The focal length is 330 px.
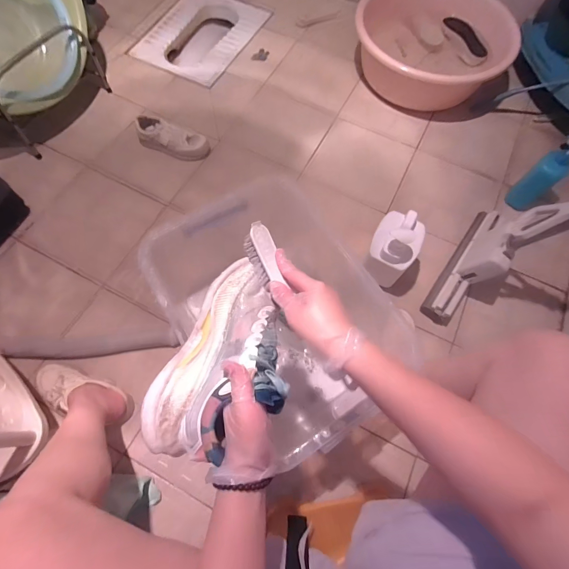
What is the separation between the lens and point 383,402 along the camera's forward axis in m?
0.33

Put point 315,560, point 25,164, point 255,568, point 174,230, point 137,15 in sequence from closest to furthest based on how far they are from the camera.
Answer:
point 255,568
point 315,560
point 174,230
point 25,164
point 137,15

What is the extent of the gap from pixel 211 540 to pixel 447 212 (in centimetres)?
104.5

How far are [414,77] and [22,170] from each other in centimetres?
128.2

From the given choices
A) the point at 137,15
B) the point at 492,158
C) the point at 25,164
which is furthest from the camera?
the point at 137,15

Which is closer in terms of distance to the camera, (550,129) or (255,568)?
(255,568)

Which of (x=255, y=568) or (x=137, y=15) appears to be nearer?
(x=255, y=568)

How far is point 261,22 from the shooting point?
134.4cm

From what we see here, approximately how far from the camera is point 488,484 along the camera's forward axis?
273mm

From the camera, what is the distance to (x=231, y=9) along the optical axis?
136.6 centimetres

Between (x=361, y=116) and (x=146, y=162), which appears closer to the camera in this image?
(x=146, y=162)

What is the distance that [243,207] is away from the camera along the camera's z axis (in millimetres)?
705

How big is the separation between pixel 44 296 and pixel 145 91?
35.41 inches

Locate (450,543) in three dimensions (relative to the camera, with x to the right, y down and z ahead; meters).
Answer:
(0.193, 0.301, 0.385)

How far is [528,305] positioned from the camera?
0.91 meters

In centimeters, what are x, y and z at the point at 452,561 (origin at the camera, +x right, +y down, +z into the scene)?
(18.9, 31.3, 37.3)

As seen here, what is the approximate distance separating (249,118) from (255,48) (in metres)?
0.36

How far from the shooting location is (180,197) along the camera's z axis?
99.7 cm

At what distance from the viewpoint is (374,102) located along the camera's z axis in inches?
46.06

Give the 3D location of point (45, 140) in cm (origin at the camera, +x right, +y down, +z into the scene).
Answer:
(-74.8, -45.1, 102.9)

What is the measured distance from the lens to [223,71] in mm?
1239

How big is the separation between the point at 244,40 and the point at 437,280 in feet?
3.90

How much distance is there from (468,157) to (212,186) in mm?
864
